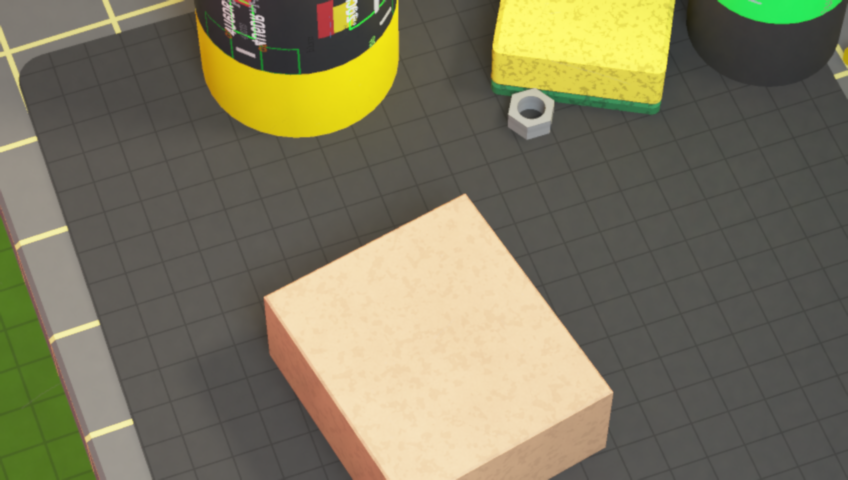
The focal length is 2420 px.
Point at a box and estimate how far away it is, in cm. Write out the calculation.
Position in the image: (437, 359)
Edges: (328, 442), (543, 299)
Size in the image = √((543 - 328)² + (442 - 299)²) = 258 px
Real size ≈ 9.0 cm
Distance = focal length · real size / size in the image = 2420 · 9.0 / 258 = 84.4 cm
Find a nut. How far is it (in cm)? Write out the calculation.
Position in the image: (535, 103)
Edges: (526, 139), (535, 88)
Size in the image = √((535 - 526)² + (139 - 88)²) = 52 px
Real size ≈ 2.0 cm
Distance = focal length · real size / size in the image = 2420 · 2.0 / 52 = 93.1 cm
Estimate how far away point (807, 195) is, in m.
0.90
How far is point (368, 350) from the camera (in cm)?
82.1
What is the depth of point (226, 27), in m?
0.87
